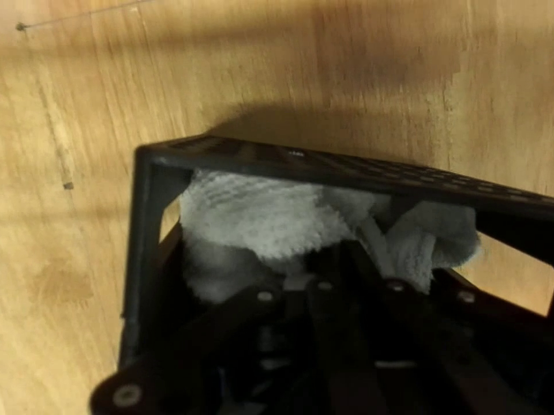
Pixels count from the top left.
Input: distance camera point (70, 53)
Tell me briefly.
Output: Depth: 223 mm.
Input: Check whether the distance from the camera to point (79, 226) exceeds 320 mm.
Output: No.
Input: From the camera, how far is point (328, 384)? Tell me briefly.
Output: The camera is 79 mm from point (328, 384).
Input: Which is the closer of the two, point (320, 284) or point (69, 54)? Tell me briefly.
Output: Closer: point (320, 284)
